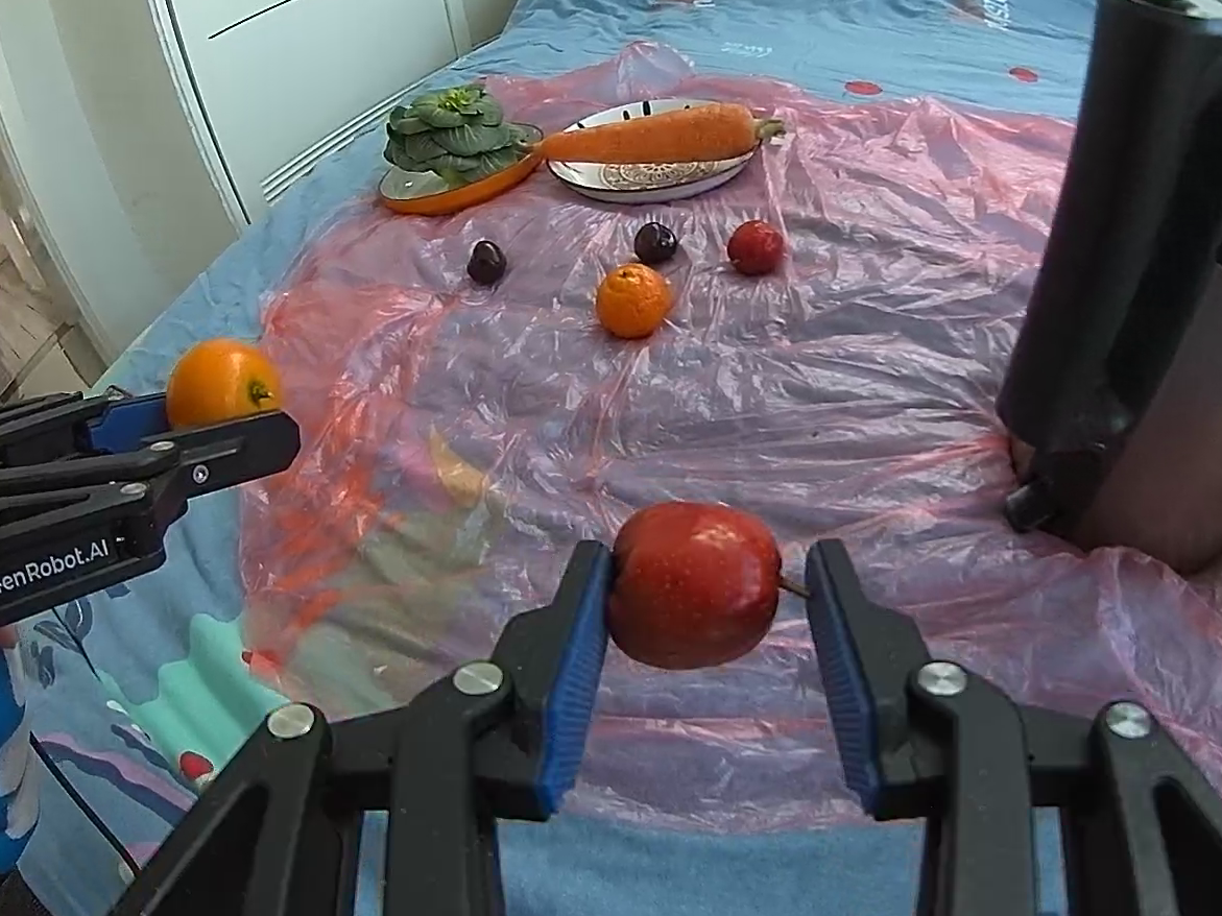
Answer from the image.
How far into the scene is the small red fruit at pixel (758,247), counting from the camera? 39.3 cm
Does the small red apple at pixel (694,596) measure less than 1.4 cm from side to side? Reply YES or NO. NO
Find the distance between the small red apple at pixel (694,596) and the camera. 9.8 cm
